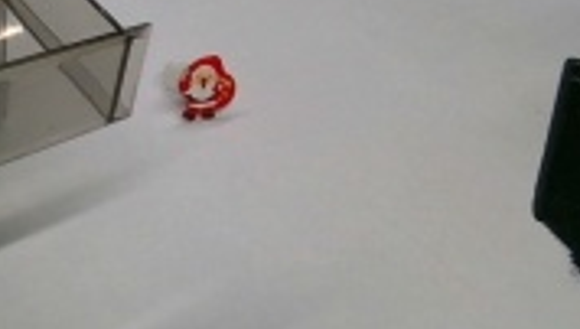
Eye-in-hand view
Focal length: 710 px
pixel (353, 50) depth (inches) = 14.1
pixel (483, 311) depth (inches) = 10.2
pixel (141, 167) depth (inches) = 10.2
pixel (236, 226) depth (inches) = 9.9
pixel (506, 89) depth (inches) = 14.6
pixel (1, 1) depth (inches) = 7.5
